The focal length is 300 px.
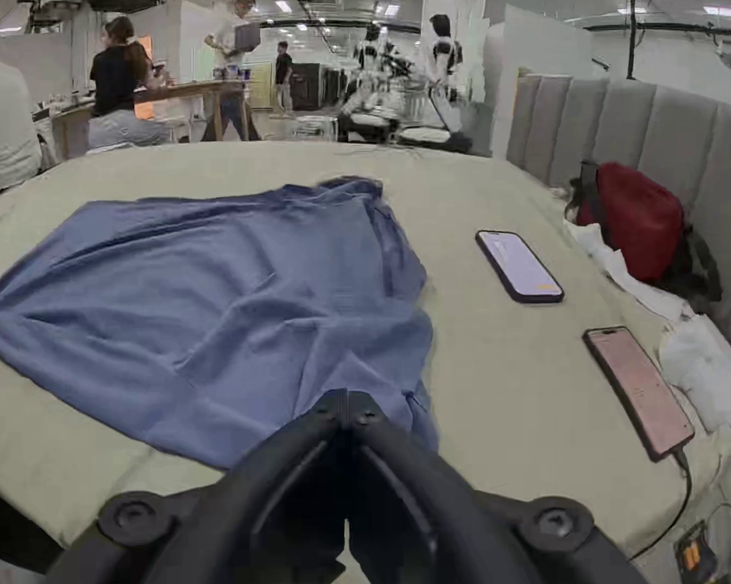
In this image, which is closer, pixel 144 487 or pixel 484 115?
pixel 144 487

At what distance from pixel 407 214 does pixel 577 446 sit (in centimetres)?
40.8

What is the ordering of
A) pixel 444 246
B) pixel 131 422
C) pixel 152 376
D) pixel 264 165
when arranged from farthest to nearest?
pixel 264 165 > pixel 444 246 > pixel 152 376 > pixel 131 422

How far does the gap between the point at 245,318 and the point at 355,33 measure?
814.9 cm

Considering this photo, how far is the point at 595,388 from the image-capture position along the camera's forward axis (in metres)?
0.224

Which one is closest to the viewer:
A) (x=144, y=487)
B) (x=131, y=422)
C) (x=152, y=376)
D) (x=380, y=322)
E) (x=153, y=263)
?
(x=144, y=487)

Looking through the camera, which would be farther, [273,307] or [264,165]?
[264,165]

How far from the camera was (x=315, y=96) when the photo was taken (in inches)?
247.02

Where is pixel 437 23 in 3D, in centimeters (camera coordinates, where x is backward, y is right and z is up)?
(-201.3, 71.2, 244.9)

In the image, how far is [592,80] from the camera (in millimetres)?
487

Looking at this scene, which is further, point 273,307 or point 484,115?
point 484,115

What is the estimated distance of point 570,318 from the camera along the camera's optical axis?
300 mm

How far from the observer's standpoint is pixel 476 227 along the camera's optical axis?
0.477m

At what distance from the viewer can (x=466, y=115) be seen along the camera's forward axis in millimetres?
3035

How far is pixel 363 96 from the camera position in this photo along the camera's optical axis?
10.365 feet

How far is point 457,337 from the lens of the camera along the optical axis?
274mm

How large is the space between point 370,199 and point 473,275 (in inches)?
7.74

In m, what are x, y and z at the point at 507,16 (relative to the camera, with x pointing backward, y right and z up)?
(-1.808, 1.368, 2.483)

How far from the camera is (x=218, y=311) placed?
26.2cm

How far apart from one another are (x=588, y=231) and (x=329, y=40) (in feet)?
26.059

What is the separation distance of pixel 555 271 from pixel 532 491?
1.014 feet

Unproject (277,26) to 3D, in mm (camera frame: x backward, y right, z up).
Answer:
(-5253, -2108, 6398)

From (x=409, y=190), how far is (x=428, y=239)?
21.6cm
